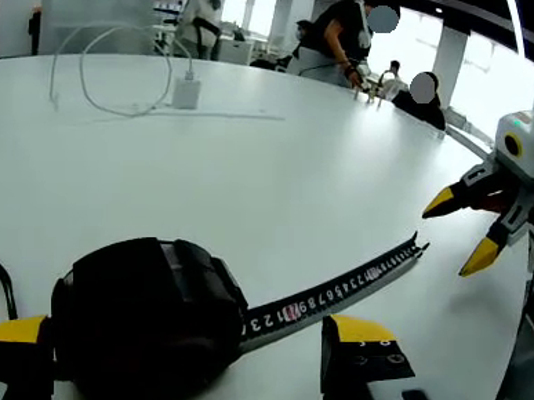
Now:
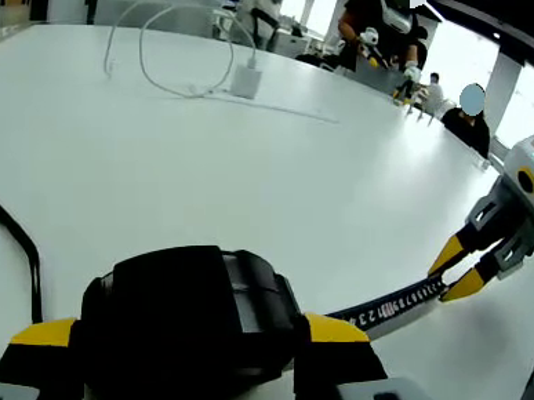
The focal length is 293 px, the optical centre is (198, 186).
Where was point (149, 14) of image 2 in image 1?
[90, 38]
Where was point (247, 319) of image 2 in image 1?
[185, 290]
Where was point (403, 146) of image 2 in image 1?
[355, 133]
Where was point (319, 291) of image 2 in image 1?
[276, 277]
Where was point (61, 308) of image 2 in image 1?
hidden
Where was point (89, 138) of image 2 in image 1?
[42, 166]
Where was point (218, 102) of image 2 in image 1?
[162, 117]
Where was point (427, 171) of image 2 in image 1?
[378, 152]
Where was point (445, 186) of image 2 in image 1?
[398, 163]
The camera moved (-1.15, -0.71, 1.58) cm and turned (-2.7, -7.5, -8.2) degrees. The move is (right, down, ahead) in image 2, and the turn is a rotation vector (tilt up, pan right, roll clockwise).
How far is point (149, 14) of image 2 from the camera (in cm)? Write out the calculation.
In image 1: (90, 38)
Lens distortion: too large to triangulate
Depth ≈ 97.4 cm
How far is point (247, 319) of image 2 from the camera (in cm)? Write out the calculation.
In image 1: (185, 290)
Lens distortion: too large to triangulate
Depth ≈ 7.5 cm
